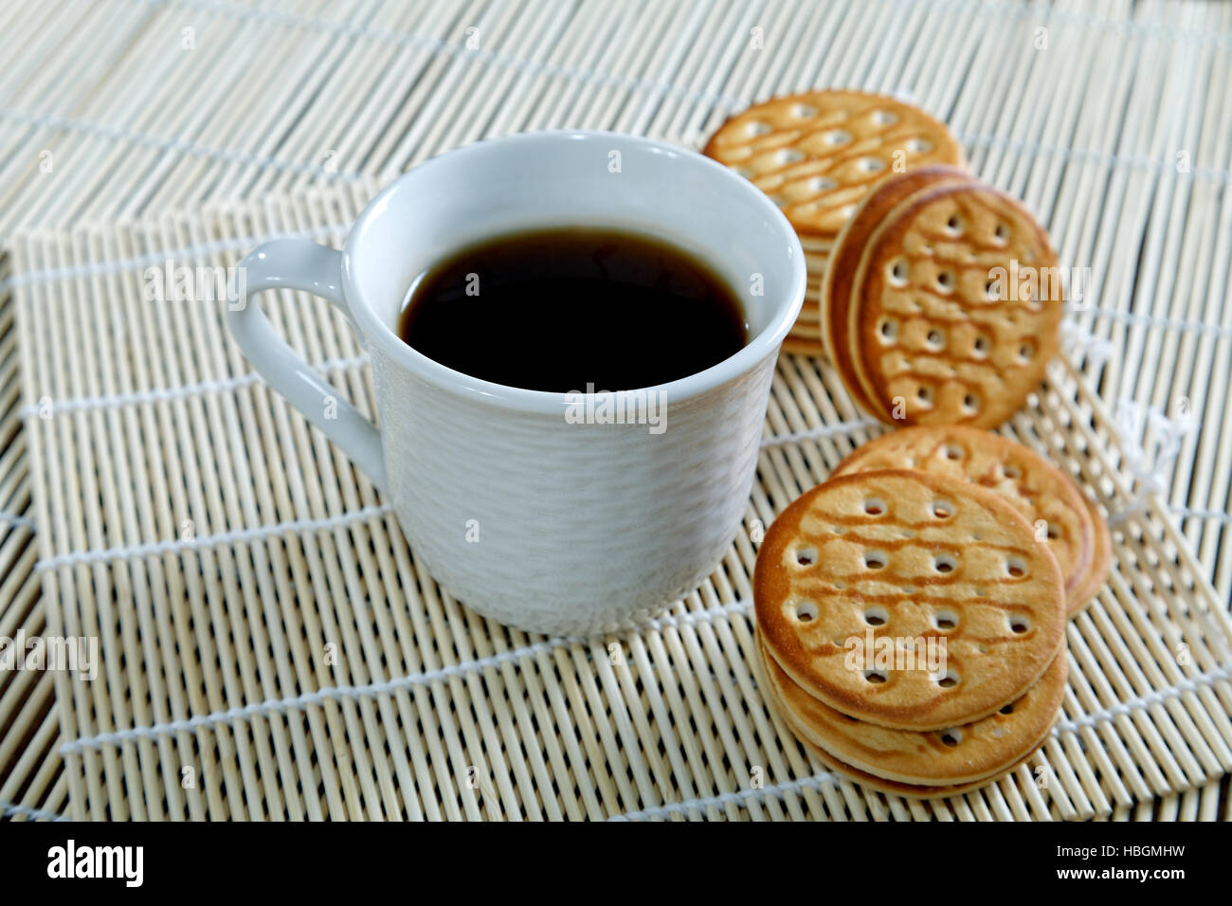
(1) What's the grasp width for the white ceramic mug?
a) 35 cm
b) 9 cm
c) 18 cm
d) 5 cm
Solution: b
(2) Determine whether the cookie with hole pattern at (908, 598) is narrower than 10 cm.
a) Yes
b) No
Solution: a
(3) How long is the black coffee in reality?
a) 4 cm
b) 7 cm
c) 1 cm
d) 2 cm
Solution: b
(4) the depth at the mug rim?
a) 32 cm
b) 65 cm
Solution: a
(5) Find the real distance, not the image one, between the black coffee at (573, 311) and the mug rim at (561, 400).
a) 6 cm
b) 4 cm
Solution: a
